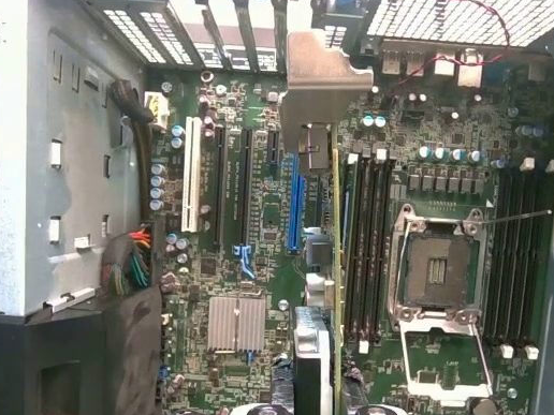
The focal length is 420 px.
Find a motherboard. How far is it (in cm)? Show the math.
Position in the image: (443, 159)
Edges: (166, 246), (548, 246)
Size in the image = 548 - 166 = 382 px
Real size ≈ 30.5 cm
Depth = focal length · real size / size in the image = 420 · 30.5 / 382 = 33.5 cm
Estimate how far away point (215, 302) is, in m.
0.336
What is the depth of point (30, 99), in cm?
18.8
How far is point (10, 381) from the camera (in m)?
0.192
